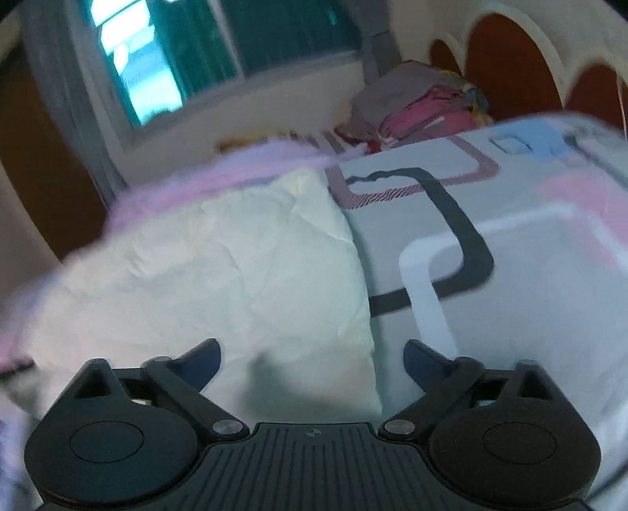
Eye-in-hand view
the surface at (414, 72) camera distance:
1.129 m
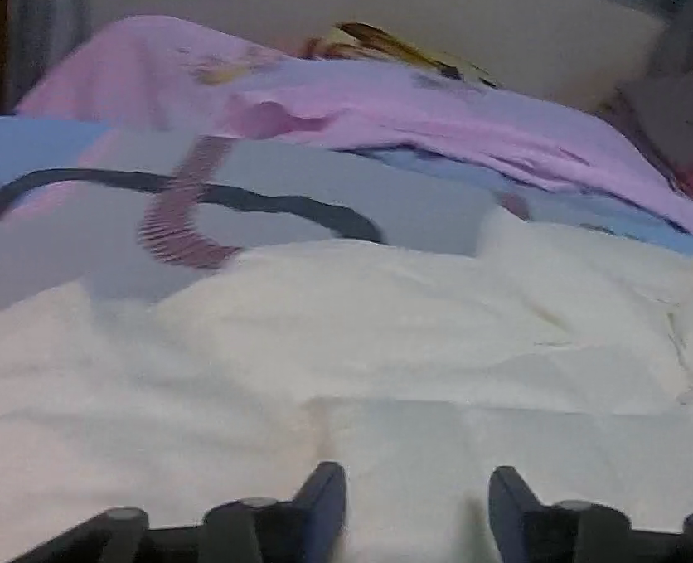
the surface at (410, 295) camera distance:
0.286 m
